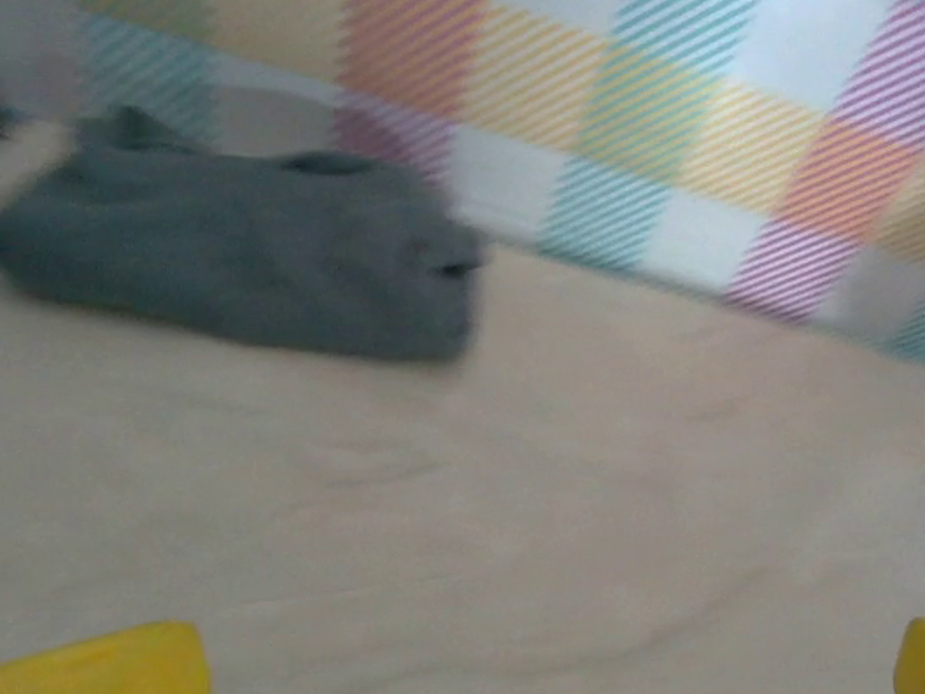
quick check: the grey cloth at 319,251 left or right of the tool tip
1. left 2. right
1.
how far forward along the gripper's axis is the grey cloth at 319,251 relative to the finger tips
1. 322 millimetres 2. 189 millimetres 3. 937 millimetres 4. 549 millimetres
1.
